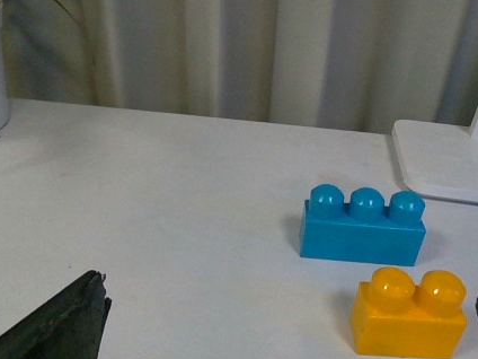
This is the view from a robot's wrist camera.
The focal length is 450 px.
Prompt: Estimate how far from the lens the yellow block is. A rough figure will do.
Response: 28 centimetres

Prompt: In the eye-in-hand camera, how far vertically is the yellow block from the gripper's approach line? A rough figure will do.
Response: down: 14 centimetres

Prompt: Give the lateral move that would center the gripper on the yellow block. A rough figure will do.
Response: right: 10 centimetres

